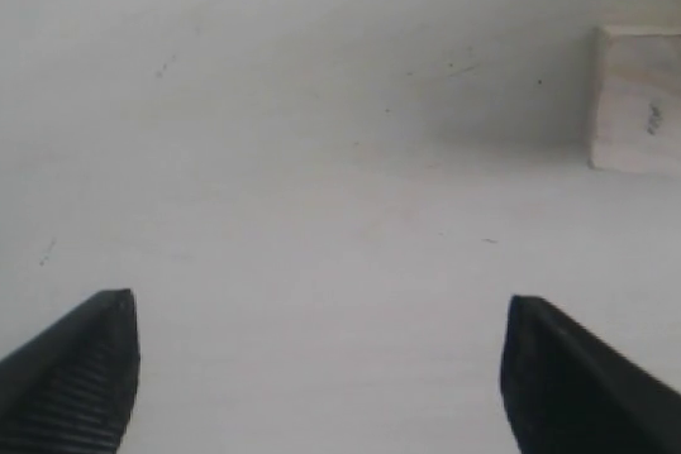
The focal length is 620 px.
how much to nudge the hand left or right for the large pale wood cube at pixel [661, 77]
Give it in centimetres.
right 9.0 centimetres
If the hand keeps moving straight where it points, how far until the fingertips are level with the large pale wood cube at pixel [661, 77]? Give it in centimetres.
6.6 centimetres
